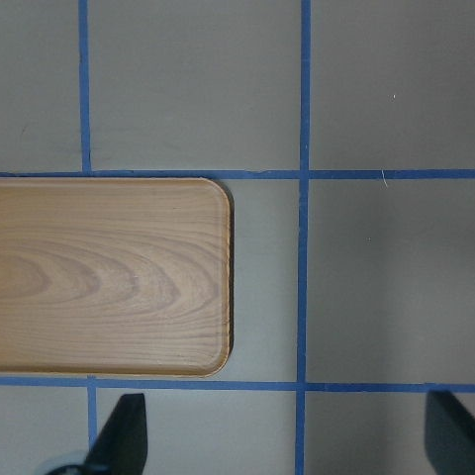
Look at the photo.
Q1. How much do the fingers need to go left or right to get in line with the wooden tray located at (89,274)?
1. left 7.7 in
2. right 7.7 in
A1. 1. left 7.7 in

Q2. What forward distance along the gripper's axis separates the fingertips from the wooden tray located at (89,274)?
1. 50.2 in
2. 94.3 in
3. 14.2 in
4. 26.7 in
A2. 3. 14.2 in

